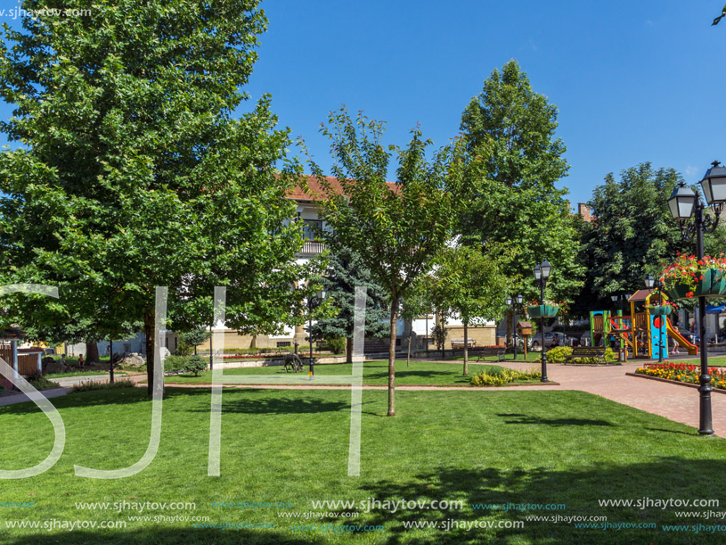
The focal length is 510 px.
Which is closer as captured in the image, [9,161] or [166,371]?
[9,161]

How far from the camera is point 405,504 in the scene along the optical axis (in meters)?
5.75

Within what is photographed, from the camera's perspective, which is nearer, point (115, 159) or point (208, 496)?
point (208, 496)

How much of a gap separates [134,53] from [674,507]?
57.0 feet

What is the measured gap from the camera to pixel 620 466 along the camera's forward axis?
6.94 m

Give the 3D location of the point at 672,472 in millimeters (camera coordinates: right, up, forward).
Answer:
(4015, -2583, 6599)

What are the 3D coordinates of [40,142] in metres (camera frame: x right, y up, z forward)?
(-9.20, 3.71, 14.77)

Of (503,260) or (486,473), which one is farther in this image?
(503,260)

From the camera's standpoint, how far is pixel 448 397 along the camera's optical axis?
15305 millimetres

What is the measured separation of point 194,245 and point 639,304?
31.2 meters

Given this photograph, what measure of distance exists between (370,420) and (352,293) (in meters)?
21.1

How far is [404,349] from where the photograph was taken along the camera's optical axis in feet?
142

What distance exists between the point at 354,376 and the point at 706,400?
13657mm

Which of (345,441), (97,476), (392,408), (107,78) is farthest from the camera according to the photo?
(107,78)

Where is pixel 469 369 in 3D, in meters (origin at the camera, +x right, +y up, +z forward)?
(5.22, -4.78, 25.20)

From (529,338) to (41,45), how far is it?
1789 inches

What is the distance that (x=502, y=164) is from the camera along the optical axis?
35506mm

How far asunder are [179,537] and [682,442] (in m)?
7.74

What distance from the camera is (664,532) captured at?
185 inches

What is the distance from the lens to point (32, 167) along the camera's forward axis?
13.8m

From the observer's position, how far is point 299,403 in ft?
48.1

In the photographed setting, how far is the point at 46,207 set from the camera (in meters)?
14.3

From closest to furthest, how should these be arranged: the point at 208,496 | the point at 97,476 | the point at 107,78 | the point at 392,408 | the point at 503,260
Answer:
the point at 208,496, the point at 97,476, the point at 392,408, the point at 107,78, the point at 503,260
